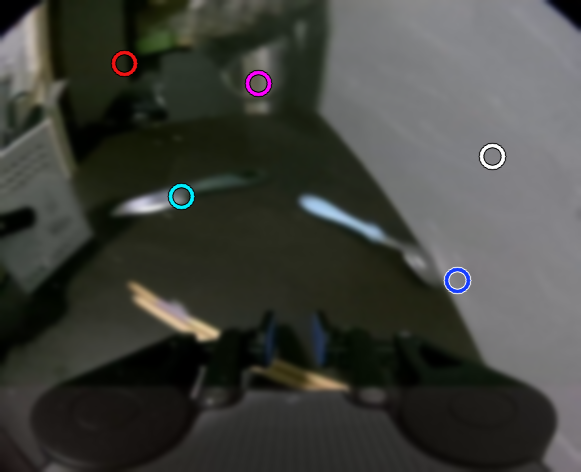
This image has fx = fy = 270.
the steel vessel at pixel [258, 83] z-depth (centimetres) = 68.0
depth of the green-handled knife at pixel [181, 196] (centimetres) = 29.4
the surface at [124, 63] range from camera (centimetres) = 128.5
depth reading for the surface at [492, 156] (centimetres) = 14.5
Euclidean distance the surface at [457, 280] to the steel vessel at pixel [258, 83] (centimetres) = 75.4
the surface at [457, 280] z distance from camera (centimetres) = 20.4
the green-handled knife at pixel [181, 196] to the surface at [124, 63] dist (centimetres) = 198.0
